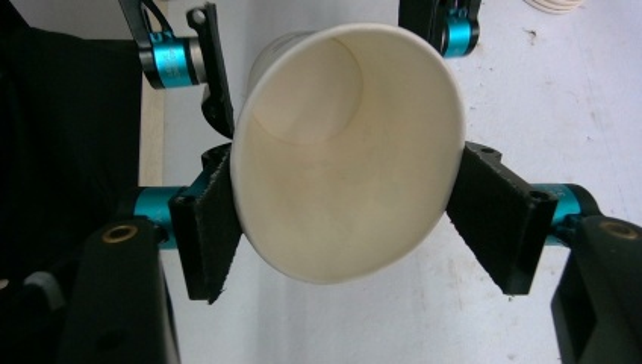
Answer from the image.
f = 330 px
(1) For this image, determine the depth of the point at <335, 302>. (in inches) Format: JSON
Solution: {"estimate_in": 7.1}
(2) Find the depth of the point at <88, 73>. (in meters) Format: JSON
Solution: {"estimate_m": 0.293}
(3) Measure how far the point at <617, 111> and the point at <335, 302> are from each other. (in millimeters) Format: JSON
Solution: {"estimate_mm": 251}
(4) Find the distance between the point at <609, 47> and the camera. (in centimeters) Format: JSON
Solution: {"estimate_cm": 25.6}
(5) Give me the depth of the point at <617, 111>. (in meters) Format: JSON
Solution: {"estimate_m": 0.244}
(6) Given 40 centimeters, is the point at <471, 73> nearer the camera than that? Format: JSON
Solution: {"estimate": true}
